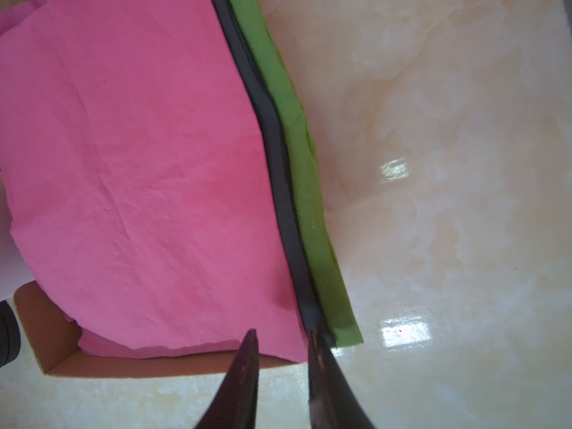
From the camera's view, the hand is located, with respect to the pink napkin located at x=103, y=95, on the right.
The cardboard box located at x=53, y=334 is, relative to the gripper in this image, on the left.
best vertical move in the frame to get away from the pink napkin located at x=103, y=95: down
